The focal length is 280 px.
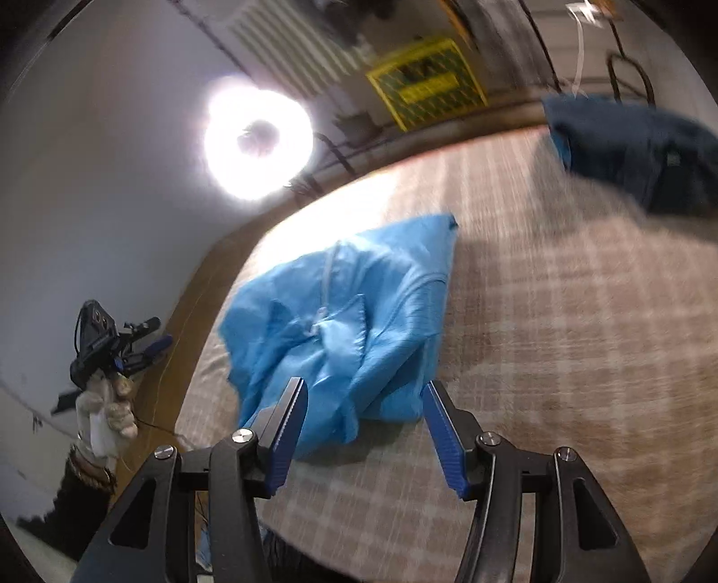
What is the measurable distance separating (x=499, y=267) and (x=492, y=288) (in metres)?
0.027

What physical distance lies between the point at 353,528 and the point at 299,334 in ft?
0.724

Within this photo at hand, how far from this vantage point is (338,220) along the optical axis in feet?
1.653

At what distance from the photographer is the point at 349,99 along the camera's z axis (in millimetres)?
878

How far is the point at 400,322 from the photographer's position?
0.771ft

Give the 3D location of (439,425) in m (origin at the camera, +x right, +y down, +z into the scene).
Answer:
(0.030, 0.042, 0.092)

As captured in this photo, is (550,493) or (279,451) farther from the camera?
(279,451)

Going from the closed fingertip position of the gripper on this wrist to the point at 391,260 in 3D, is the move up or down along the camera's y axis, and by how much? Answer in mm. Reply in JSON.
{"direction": "up", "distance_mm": 91}

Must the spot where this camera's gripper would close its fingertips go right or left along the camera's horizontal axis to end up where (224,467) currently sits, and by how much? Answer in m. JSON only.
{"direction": "left", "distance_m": 0.039}

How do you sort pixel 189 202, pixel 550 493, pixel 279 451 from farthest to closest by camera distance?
pixel 189 202 → pixel 279 451 → pixel 550 493

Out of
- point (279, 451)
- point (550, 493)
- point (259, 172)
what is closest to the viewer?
point (550, 493)

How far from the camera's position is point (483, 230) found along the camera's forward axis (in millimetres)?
296

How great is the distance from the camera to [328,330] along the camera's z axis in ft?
0.929

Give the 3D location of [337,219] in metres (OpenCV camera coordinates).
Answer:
(-0.042, -0.178, 0.512)

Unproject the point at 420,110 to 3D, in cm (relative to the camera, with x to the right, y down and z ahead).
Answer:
(21.3, -69.7, 75.5)

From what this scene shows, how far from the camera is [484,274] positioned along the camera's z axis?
26.7cm

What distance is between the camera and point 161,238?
212.4cm

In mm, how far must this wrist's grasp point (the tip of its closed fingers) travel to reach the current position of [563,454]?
94

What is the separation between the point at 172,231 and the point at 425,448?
2.903m

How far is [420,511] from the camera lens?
17.5 centimetres

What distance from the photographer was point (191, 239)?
2.384m

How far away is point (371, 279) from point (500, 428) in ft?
0.644

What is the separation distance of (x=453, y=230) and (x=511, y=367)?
0.557 feet

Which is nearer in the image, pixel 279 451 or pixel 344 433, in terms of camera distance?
pixel 279 451

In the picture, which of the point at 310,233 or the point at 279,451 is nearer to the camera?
the point at 279,451

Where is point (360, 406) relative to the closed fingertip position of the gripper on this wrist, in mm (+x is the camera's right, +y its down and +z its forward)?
(0, 43, 94)

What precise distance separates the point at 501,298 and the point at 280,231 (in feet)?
1.835
